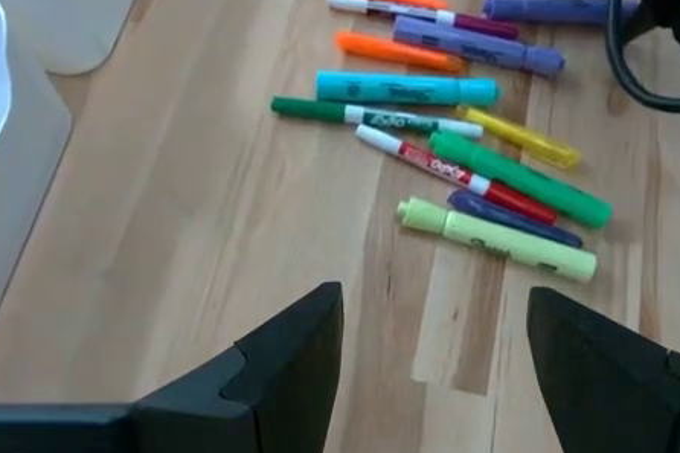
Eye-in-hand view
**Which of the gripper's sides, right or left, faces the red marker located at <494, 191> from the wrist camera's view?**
right

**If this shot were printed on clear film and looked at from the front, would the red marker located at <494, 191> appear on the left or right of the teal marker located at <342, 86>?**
right

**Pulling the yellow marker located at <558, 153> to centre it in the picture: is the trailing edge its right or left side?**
right

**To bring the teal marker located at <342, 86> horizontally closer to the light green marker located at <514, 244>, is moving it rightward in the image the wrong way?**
no

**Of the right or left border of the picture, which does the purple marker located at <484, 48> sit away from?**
left

